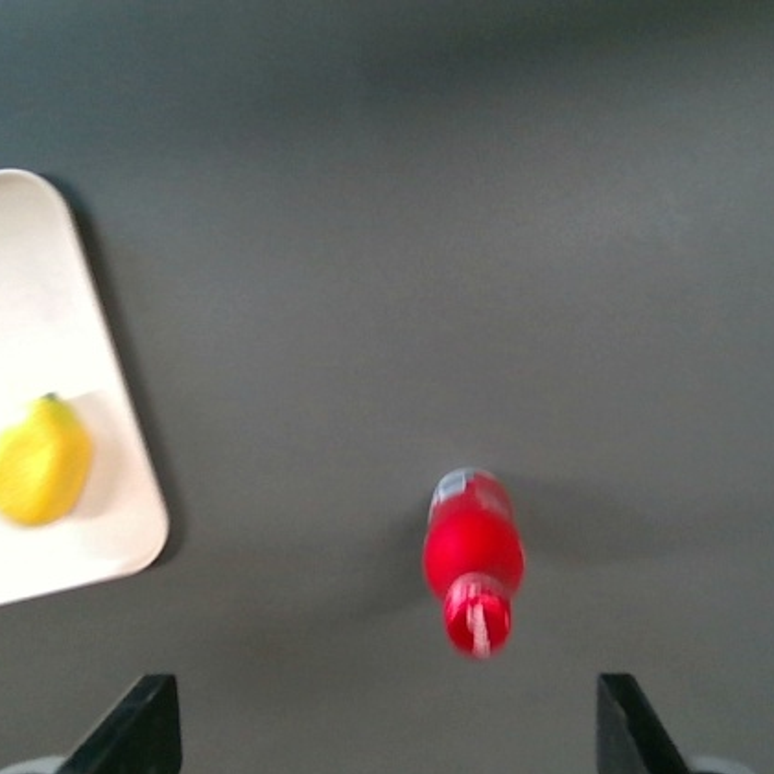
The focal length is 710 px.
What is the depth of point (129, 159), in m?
0.428
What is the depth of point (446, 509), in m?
0.374
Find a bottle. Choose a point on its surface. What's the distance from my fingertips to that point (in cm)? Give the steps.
Where the fingertips would meet: at (380, 687), depth ≈ 15.5 cm
Bottle: at (472, 542), depth ≈ 32.4 cm
Forward = object depth - fingertip depth = 32.4 - 15.5 = 16.9 cm
Right of the fingertips ≈ 3.2 cm
Down from the fingertips ≈ -0.8 cm
Total distance = √(forward² + right² + down²) = √(16.9² + 3.2² + (-0.8)²) = 17.2 cm
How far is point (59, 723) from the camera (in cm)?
49.0
